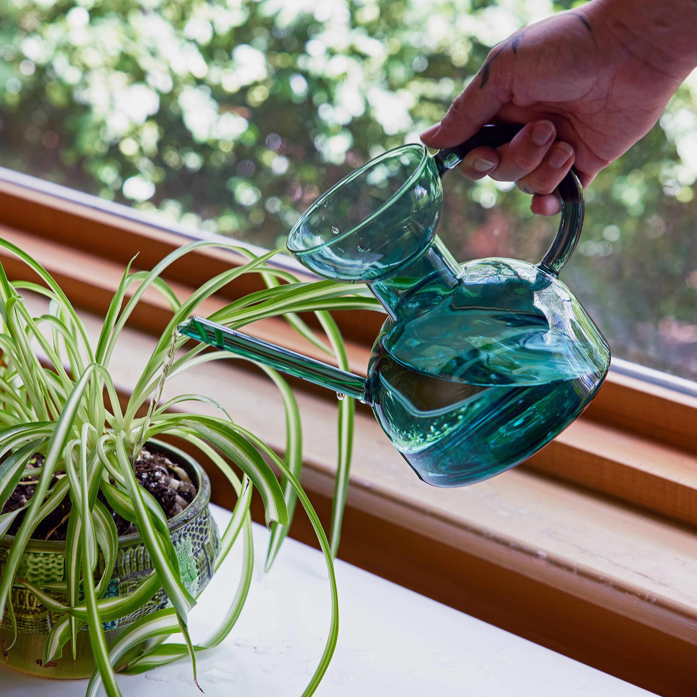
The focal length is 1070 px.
Estimate the distance from the camera to the glass funnel opening. In cm, please. Roughly is fine.
50
Estimate the distance from the camera to the glass watering can located at (447, 319). In cm, please. Roughly is fine.
53
Estimate the distance from the camera to the curved glass handle located at (563, 189). In cm, please. Roughly is fine.
57
Estimate the distance from the camera to the watering can spout. In cm, please. Roughly is fine.
55
Estimate the distance from the camera to the surface at (519, 427). In cm, please. Roughly is fine.
53
Estimate the distance from the camera to the surface at (543, 191). In cm, please. Roughly is fine.
61
Please report the distance between the lens and the surface at (582, 571). In cm, please. Roughly is fine.
71
